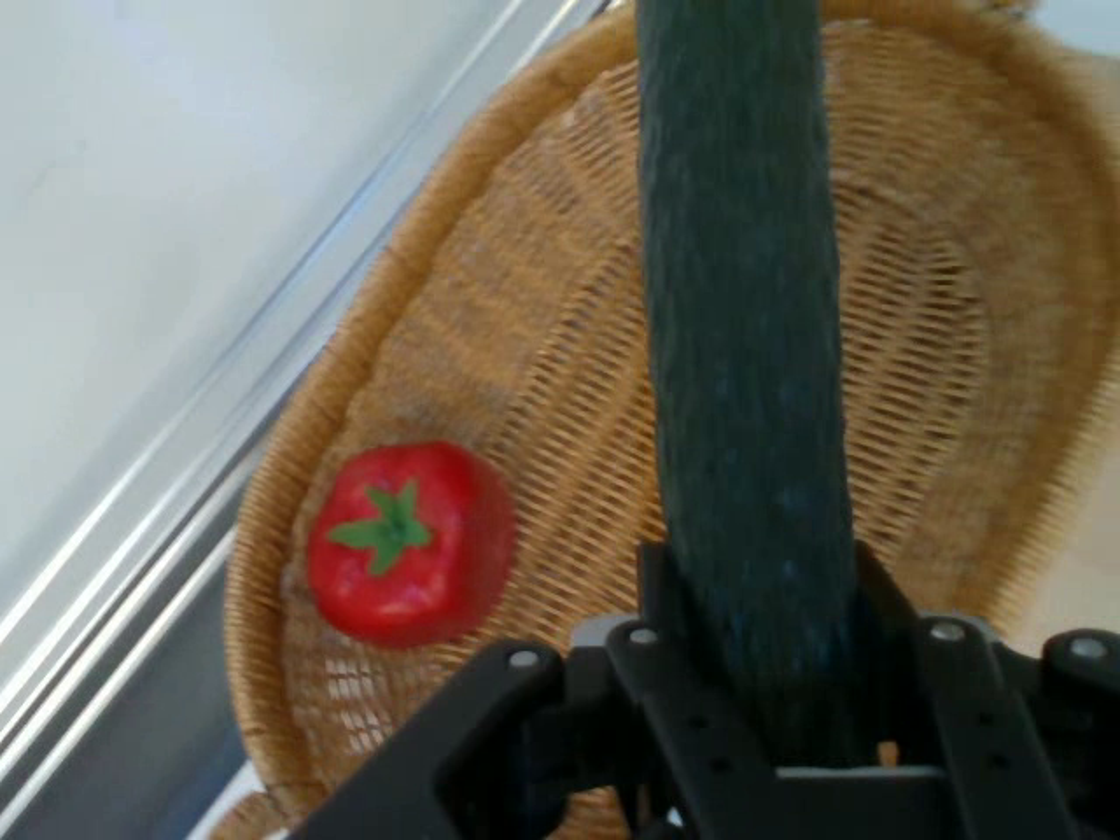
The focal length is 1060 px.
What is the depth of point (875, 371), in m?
0.398
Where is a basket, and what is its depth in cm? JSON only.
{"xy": [492, 333], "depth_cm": 44.9}
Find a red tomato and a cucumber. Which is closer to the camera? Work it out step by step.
Red tomato: pixel (410, 546), depth ≈ 37.3 cm
Cucumber: pixel (737, 200), depth ≈ 15.2 cm
Comparison: 15.2 < 37.3
Closer: cucumber
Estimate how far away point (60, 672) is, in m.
0.514
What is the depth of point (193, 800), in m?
0.515
